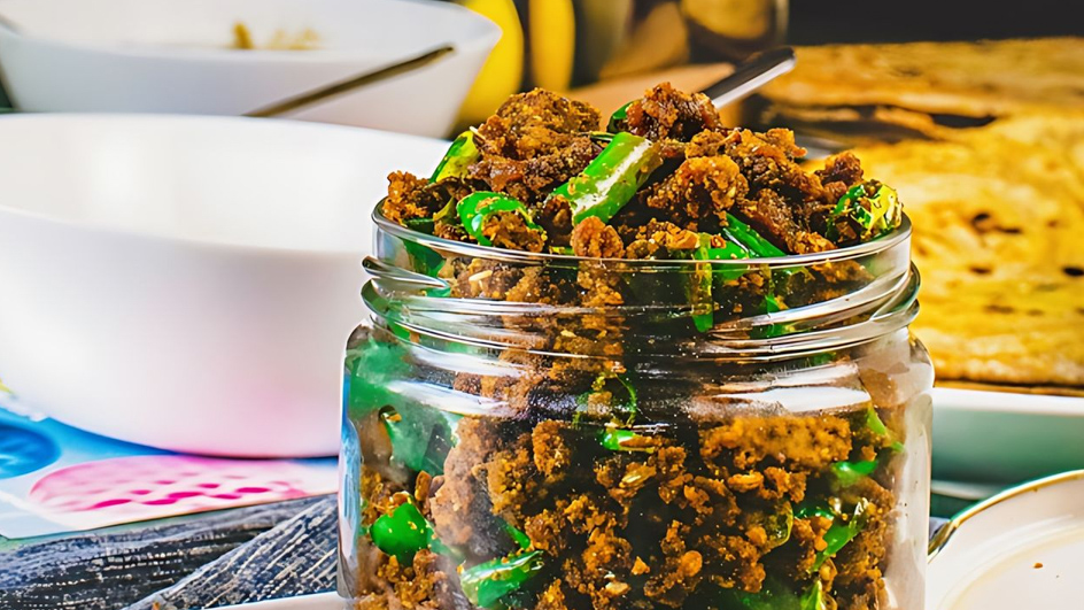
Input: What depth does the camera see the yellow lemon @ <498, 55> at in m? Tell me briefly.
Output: 0.803 m or so.
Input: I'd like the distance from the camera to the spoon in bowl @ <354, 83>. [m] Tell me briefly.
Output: Around 0.743 m.
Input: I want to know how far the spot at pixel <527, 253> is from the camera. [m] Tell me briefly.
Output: Estimated at 0.445 m.
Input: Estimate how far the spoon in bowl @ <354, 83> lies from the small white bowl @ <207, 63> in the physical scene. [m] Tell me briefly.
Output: Around 0.039 m, point to point.
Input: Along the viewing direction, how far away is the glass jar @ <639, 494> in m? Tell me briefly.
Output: 0.438 m from the camera.
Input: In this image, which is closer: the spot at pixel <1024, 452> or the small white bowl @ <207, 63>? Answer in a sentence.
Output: The spot at pixel <1024, 452> is closer to the camera.
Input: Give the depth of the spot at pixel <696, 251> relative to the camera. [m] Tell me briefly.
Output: Depth: 0.445 m.
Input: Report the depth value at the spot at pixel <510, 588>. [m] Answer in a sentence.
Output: It's 0.441 m away.
